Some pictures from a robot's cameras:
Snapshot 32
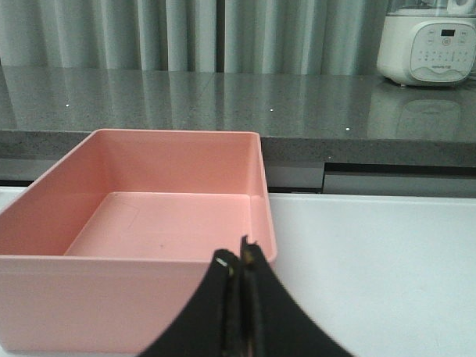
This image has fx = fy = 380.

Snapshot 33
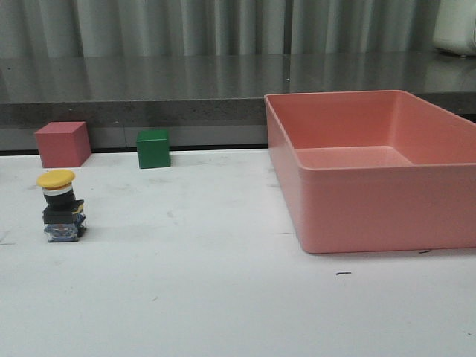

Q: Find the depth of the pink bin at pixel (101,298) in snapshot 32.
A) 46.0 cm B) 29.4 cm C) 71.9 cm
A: B)
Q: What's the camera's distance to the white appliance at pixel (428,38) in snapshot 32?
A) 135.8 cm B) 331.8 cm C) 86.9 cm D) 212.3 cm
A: C)
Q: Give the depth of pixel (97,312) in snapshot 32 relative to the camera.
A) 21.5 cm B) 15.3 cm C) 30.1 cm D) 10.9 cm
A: C)
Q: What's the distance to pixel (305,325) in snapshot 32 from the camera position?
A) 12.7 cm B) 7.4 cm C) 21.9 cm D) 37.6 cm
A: B)
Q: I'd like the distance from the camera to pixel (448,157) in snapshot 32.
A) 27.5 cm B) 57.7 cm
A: B)
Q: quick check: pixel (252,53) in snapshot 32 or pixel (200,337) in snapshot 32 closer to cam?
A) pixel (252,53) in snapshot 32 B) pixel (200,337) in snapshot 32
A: B)
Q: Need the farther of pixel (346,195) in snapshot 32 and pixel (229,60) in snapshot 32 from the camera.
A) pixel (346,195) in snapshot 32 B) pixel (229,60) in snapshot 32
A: B)
